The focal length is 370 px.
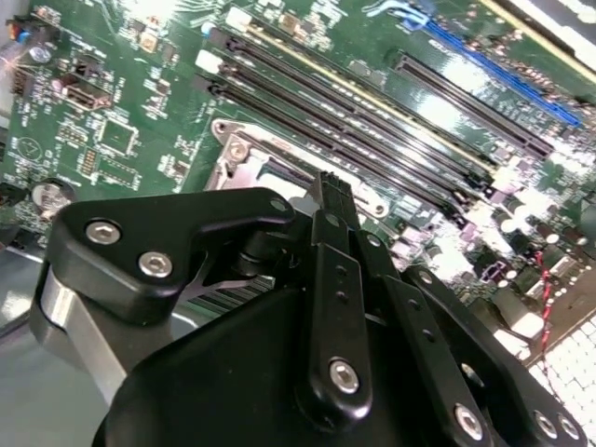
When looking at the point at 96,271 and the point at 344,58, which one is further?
the point at 344,58

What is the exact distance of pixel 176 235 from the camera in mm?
83

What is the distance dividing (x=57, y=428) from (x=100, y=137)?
0.443 ft

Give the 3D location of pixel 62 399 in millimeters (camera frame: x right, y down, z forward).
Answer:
(-105, 80, 164)

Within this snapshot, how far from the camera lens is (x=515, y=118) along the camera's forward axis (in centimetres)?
17.9

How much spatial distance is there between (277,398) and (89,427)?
0.477ft

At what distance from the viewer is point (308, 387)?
6.1 cm

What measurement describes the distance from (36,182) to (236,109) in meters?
0.12

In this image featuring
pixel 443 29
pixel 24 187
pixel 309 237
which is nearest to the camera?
pixel 309 237

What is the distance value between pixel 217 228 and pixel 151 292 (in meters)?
0.03

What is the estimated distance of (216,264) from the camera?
0.353 ft

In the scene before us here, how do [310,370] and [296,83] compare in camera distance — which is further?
[296,83]

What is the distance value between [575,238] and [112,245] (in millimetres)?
228

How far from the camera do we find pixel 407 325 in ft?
0.28

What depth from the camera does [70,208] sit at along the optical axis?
75 millimetres

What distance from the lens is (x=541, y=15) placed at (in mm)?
100

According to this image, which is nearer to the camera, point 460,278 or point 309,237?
point 309,237

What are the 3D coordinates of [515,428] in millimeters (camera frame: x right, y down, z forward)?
(47, 45, 79)

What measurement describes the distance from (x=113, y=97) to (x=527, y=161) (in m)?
0.21

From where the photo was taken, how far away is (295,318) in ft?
0.27

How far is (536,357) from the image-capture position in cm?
20.6

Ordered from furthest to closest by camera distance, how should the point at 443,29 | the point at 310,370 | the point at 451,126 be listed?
the point at 451,126
the point at 443,29
the point at 310,370

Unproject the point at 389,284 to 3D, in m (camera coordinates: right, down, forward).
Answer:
(0.025, 0.017, 0.100)
